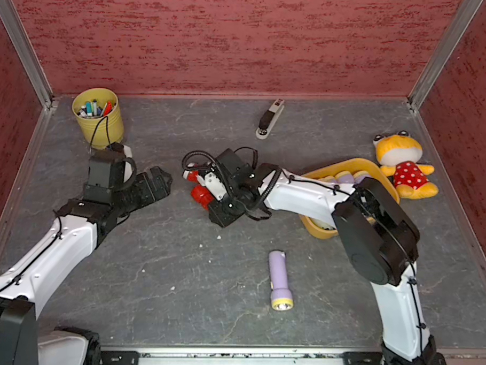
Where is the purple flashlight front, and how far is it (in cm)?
(281, 297), 82.0 cm
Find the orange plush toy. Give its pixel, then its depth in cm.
(399, 154), 103.5 cm
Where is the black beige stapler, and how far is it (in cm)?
(268, 119), 111.6 cm
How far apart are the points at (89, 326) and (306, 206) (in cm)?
54.2
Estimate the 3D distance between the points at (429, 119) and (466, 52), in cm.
25.1
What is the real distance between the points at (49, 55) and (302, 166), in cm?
80.2
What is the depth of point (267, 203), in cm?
70.6
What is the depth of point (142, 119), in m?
1.18
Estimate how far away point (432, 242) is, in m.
0.94
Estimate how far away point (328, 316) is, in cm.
82.9
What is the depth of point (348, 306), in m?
0.84
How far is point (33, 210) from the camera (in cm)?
98.1
